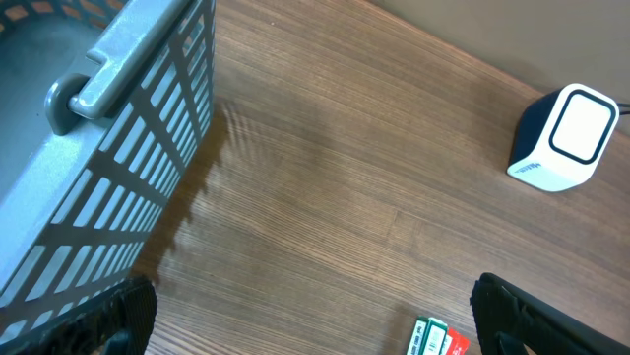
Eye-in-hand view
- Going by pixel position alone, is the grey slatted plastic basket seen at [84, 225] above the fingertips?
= yes
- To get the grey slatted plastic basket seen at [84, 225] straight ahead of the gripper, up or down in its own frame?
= down
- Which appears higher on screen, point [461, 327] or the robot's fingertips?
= the robot's fingertips
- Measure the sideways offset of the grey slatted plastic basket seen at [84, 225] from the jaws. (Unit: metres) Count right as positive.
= -0.117
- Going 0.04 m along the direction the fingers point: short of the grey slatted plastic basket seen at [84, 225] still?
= yes
